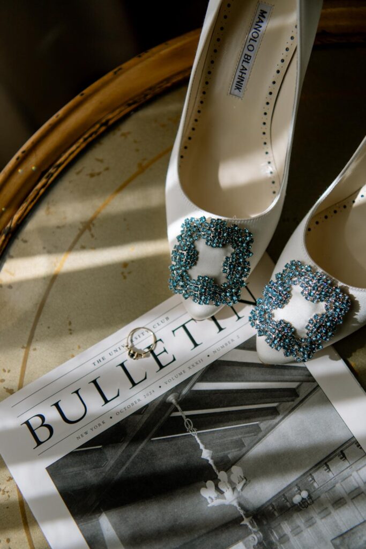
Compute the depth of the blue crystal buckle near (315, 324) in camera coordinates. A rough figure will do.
439 mm.
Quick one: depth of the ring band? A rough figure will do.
474 mm.
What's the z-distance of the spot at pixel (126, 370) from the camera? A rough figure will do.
471 mm.
